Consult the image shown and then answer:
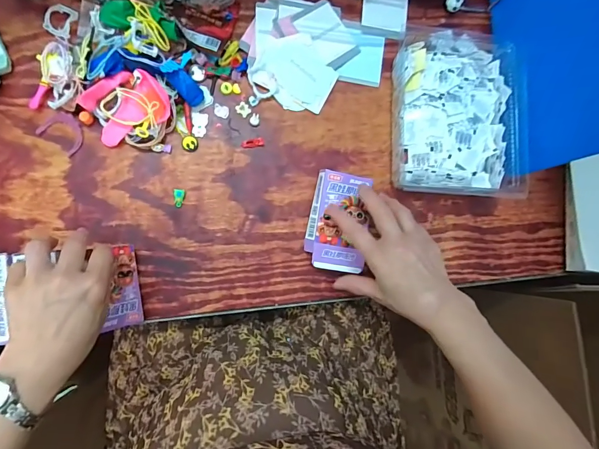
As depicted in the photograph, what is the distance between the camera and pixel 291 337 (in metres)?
0.474

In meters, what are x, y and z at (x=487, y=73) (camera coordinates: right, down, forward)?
(0.257, -0.208, 0.522)

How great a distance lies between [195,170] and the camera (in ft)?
1.516

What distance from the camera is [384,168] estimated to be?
502 millimetres

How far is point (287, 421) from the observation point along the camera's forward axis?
34.3cm

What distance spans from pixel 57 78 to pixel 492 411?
0.578 m

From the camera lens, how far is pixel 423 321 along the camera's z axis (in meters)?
0.369

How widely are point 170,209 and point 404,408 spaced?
0.847 meters

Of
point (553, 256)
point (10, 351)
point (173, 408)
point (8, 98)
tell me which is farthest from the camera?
point (553, 256)

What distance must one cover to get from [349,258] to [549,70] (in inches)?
13.15

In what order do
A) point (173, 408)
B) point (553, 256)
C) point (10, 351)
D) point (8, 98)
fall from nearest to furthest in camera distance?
point (10, 351) < point (173, 408) < point (8, 98) < point (553, 256)

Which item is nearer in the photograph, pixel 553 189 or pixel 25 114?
pixel 25 114

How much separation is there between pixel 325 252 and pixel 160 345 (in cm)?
24.2

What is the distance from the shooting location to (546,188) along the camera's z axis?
561 mm

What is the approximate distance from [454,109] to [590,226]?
1.253ft

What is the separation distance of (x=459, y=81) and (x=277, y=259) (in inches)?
13.03

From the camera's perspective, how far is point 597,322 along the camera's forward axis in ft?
2.945

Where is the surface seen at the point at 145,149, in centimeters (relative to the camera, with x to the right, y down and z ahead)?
(-19.4, -9.5, 45.2)

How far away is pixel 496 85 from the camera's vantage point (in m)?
0.506

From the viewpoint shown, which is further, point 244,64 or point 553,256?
point 553,256

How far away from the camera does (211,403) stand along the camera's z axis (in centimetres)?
35.9

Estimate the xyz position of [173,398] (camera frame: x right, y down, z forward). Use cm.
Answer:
(-13.7, 18.9, 39.1)
